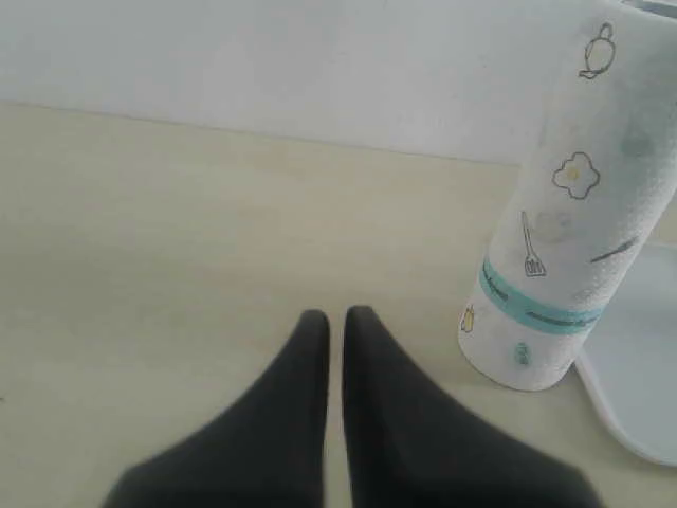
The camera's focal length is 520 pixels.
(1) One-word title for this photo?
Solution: Towels
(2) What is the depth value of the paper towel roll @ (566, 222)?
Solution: 289 mm
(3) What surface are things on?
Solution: They are on a pale, beige tabletop against a white wall.
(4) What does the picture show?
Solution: A printed paper towel roll stands on a pale table beside a light-coloured flat item, with dark gripper fingers in the foreground.
